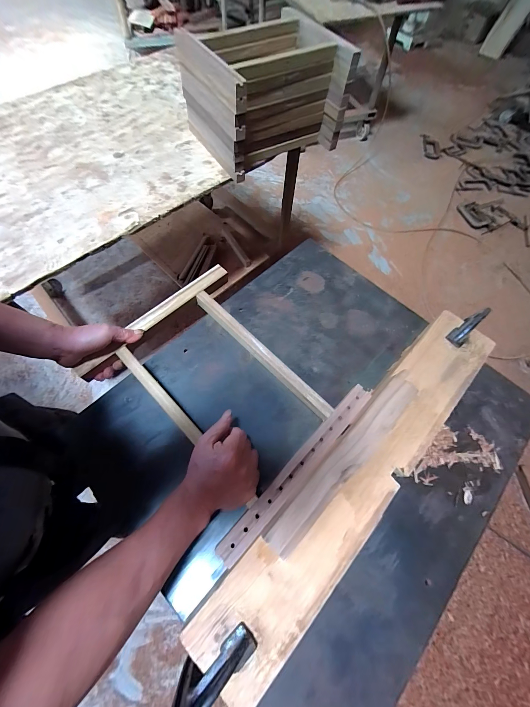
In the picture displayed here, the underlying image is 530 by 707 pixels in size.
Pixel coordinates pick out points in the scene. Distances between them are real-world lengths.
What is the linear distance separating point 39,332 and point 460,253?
7.424 feet

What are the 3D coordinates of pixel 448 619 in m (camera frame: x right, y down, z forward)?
(0.660, 0.958, 1.035)

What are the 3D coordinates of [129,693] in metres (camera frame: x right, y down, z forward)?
(-0.444, 1.100, 0.895)

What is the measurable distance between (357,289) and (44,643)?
65.2 centimetres

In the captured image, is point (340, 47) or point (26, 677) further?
point (340, 47)

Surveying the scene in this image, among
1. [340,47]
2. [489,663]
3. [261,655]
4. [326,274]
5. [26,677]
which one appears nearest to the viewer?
[26,677]

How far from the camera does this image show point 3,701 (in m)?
0.19

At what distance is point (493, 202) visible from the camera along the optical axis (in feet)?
6.91

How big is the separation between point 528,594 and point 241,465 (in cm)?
145.9

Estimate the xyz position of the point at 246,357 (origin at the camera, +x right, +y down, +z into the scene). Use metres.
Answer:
(-0.036, 0.007, 0.505)

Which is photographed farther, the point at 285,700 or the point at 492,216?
the point at 492,216

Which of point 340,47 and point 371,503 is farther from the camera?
point 340,47

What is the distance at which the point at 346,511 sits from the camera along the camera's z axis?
38.0 cm

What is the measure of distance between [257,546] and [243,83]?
91.2 centimetres

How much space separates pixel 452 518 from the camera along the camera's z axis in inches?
17.10

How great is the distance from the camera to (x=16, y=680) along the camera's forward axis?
0.20m

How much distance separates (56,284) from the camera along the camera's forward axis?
4.616 ft

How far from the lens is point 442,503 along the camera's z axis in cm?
44.2

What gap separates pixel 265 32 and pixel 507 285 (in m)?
1.89

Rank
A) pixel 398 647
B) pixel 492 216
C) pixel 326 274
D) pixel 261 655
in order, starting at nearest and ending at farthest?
pixel 261 655 < pixel 398 647 < pixel 326 274 < pixel 492 216

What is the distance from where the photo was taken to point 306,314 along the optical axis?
564 mm

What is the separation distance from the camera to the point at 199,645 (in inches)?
12.33

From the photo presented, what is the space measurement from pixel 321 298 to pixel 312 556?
44.4cm
